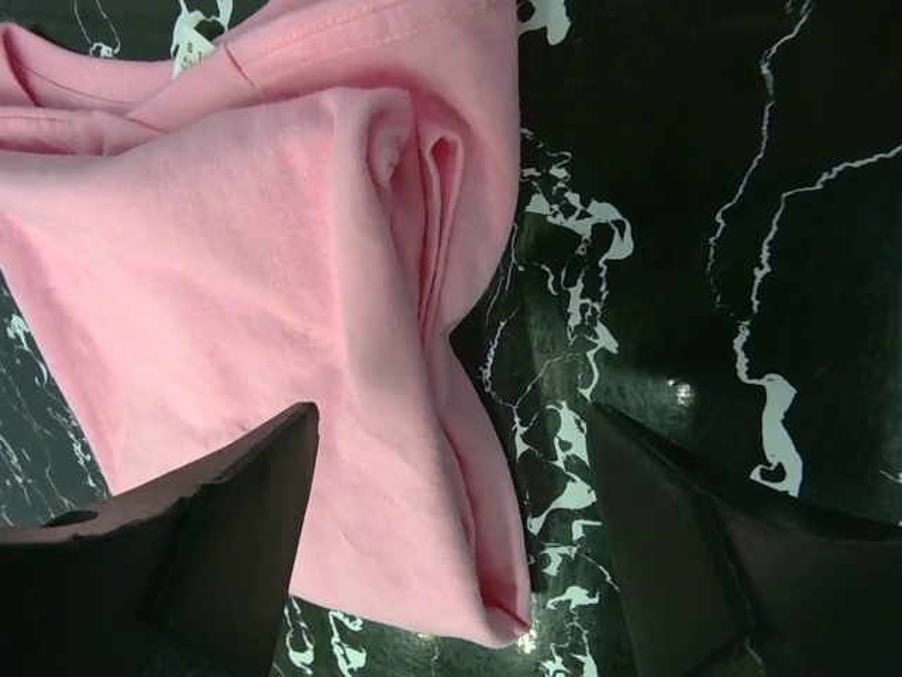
Please report the offset of the small white label from the fingertips as a signed x, y, z triple in mm along the camera axes x right, y down, z forward. [-84, -116, 30]
